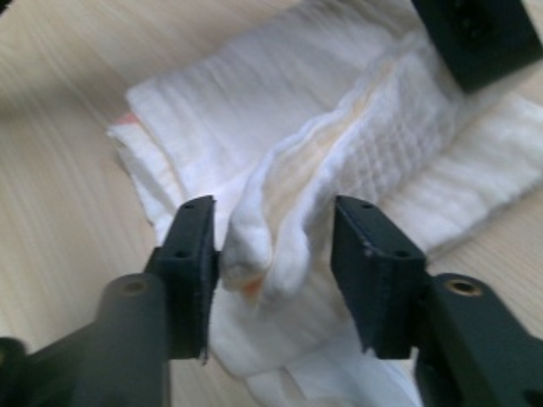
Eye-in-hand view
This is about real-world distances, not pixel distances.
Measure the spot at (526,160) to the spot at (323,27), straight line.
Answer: 0.114 metres.
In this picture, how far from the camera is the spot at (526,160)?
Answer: 0.143 metres.
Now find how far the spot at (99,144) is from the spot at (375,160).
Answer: 0.135 metres.
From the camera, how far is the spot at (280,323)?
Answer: 0.125 metres.
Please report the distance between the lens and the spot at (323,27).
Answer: 0.196 metres.
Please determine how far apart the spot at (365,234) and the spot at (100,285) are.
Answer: 0.108 metres.
